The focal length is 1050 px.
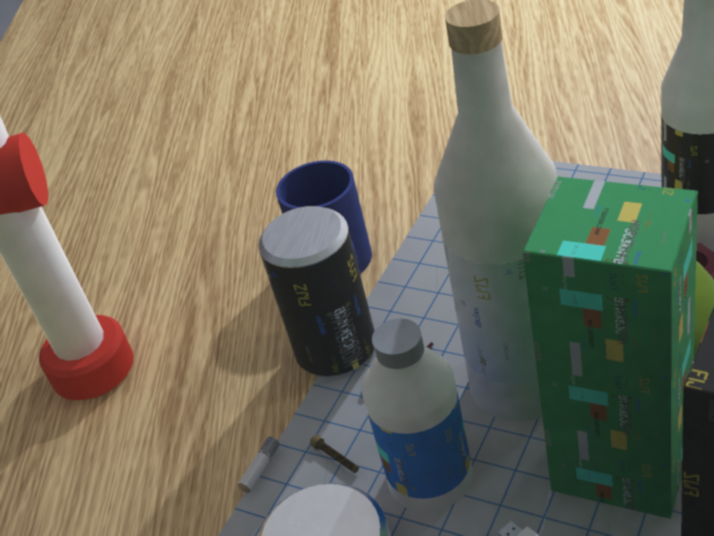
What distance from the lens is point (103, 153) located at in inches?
44.19

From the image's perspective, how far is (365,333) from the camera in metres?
0.795

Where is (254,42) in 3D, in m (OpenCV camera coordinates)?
(-0.121, -0.267, 1.243)

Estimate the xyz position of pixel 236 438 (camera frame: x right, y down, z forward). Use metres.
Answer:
(-0.090, 0.127, 0.783)

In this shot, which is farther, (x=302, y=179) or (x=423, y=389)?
(x=302, y=179)

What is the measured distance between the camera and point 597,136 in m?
0.975

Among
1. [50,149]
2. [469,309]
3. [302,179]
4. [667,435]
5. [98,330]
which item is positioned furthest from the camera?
[50,149]

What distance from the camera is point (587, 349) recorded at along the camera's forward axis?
58.5cm

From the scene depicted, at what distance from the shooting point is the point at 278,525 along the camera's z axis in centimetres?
67.0

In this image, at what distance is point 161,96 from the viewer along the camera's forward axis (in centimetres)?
119.0

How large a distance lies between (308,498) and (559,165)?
0.420 meters

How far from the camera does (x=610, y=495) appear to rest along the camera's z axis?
2.190 ft

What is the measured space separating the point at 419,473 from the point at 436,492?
0.080 ft

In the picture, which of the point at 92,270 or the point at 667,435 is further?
the point at 92,270

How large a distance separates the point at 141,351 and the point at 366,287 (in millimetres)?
195

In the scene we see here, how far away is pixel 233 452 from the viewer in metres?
0.773

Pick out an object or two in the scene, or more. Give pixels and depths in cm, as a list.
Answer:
- bolt [333, 453]: 74.2 cm
- box [613, 337]: 57.0 cm
- battery [258, 464]: 74.4 cm
- bottle [416, 419]: 63.7 cm

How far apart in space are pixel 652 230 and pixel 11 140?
0.436 metres
